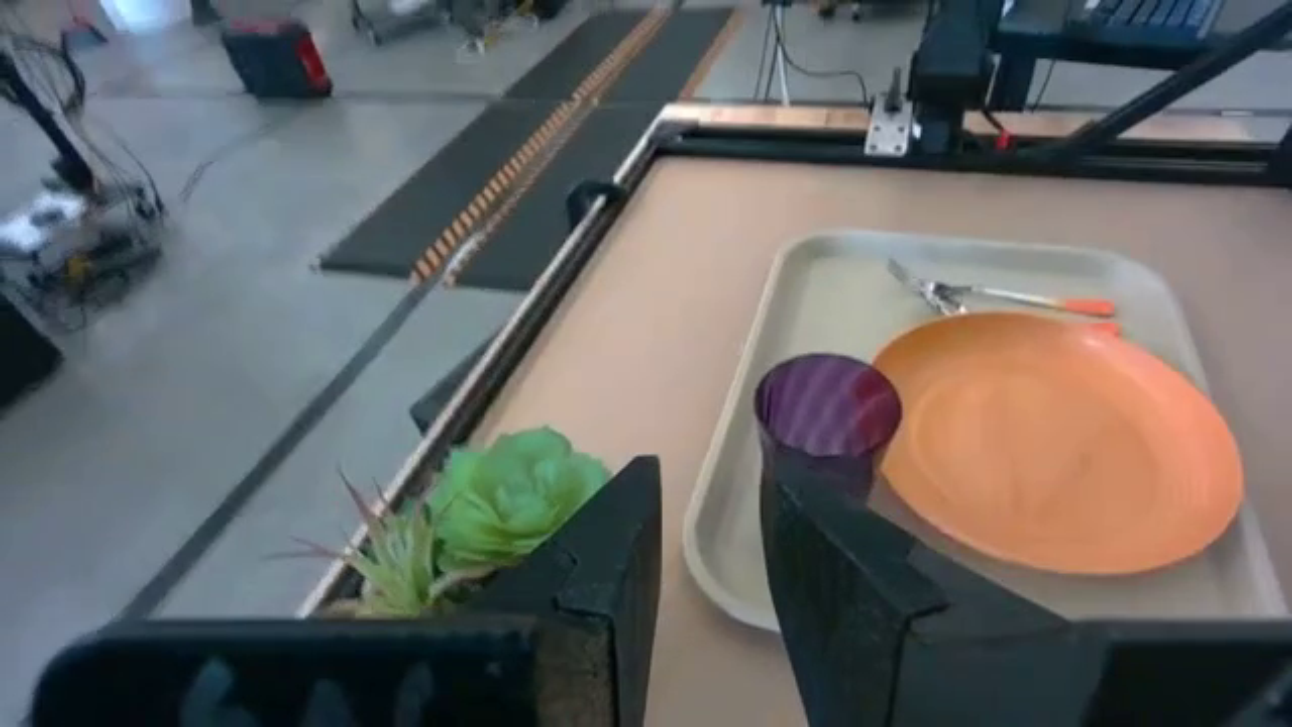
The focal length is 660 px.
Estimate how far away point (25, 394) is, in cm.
225.4
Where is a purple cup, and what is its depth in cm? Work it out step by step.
Location: (828, 404)
Opposite edges: (756, 402), (891, 439)
Size in pixels = sqrt((891 - 756)^2 + (439 - 402)^2) = 140 px
Physical size ≈ 8.3 cm
Distance from the camera = focal length * physical size / size in pixels = 660 * 8.3 / 140 = 39.1 cm
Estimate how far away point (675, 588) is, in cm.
45.7
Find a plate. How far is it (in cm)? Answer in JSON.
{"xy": [1060, 461], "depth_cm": 47.9}
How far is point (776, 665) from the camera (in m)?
0.413
